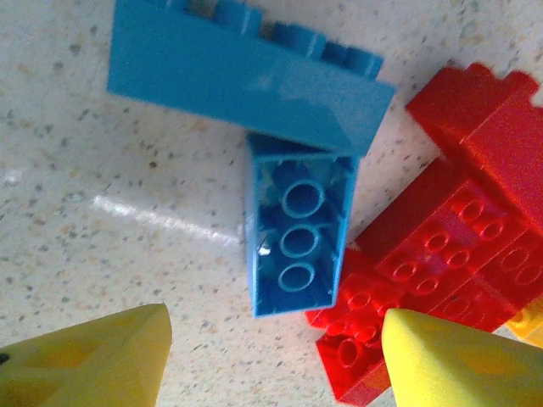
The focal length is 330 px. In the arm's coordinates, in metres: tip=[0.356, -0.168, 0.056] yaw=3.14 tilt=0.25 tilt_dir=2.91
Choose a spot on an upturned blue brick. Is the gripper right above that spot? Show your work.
Upturned blue brick: pixel (297, 230)
Where the gripper would land: (257, 262)
Error right in the image ≈ 0.015 m
Error up in the image ≈ 0.010 m
Image right, in the arm's axes = (cos(yaw), sin(yaw)) = (cos(3.14), sin(3.14)) = (-1.000, 0.002)
Image up, in the arm's axes = (-sin(yaw), cos(yaw)) = (-0.002, -1.000)
Move = error right × image right + error up × image up = 0.015 × (-1.000, 0.002) + 0.010 × (-0.002, -1.000) = (-0.015, -0.010) m
Goal = tip + move = (0.356, -0.168) + (-0.015, -0.010) = (0.341, -0.178) m
Distance to move = √((-0.015)² + (-0.010)²) = 0.018 m
Lined up (within 0.02 m)? 0.018 < 0.02, so yes
